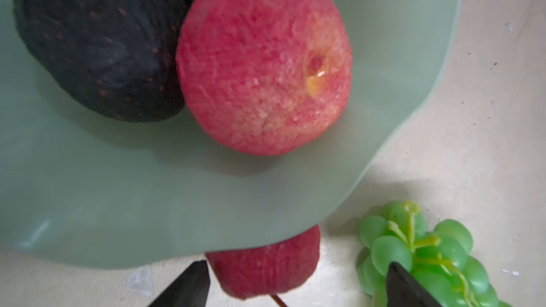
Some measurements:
Compare the bowl located at x=231, y=218 and the loose apple: which one is farther from the gripper's fingertips?
The bowl
Which way — right or left — should the gripper move to back off from the grapes?
Left
If someone slid the grapes over to the bowl located at x=231, y=218, would it travel up or down in the frame?
Up
